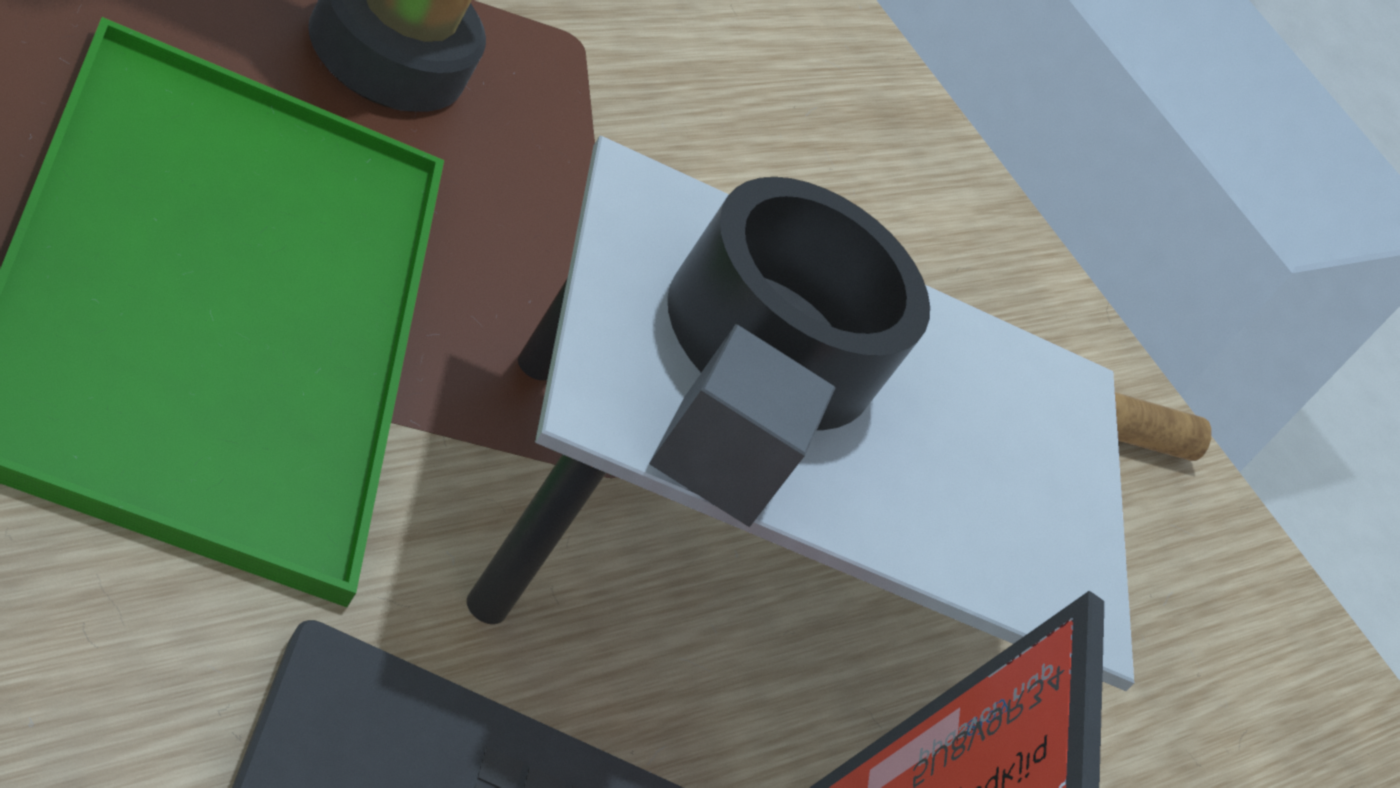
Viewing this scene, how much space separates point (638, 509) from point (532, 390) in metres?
0.08

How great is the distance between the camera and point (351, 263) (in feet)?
3.61

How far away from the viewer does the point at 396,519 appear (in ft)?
3.33

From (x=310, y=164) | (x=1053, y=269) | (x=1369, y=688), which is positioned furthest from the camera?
(x=1053, y=269)

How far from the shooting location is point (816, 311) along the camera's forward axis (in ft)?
3.41

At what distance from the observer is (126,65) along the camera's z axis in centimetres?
111.8

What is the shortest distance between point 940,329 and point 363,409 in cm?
25.9

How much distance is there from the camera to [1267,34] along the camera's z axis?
7.900ft

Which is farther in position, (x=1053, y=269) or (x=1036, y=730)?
(x=1053, y=269)

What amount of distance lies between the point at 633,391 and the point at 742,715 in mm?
170

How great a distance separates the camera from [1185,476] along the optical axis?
51.50 inches

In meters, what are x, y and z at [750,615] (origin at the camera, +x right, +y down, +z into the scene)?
(0.023, 0.100, 1.076)

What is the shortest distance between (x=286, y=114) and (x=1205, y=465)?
1.769 ft

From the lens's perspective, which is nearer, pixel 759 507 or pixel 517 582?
pixel 759 507

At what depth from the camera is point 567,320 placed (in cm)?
95.7

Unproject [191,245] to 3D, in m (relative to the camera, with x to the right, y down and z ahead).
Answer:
(-0.226, -0.066, 1.060)

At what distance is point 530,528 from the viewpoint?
3.153ft
